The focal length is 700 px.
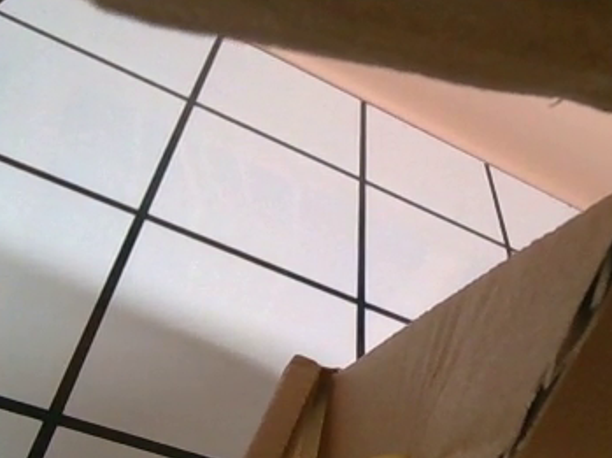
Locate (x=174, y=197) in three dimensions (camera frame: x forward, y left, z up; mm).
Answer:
(305, 55, 13)

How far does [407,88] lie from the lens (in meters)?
0.50

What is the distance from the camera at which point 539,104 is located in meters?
0.50

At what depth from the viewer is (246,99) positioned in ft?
1.30

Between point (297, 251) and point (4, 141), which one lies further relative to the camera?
point (297, 251)

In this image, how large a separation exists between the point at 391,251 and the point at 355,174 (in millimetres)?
61

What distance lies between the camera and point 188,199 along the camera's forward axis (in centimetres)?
30.8

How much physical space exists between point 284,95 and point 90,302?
214 millimetres

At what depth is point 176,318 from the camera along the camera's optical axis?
0.26 metres

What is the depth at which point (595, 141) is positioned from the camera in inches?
20.20

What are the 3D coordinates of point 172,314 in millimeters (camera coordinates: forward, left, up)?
(256, 47, -31)

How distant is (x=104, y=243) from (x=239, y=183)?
0.08m

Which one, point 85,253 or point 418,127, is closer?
point 85,253

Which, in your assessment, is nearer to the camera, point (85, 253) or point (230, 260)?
point (85, 253)

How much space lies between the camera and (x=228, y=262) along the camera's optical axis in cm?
29.0

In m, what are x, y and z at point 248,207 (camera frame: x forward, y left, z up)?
(0.322, 0.025, 0.009)

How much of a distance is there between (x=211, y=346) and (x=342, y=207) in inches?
5.07

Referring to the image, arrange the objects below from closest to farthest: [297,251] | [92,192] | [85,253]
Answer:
[85,253] → [92,192] → [297,251]

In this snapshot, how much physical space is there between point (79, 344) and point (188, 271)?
0.06m

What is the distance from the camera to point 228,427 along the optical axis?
230 mm

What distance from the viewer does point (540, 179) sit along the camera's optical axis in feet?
1.75

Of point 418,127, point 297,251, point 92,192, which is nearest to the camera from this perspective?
point 92,192

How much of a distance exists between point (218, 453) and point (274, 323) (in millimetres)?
65
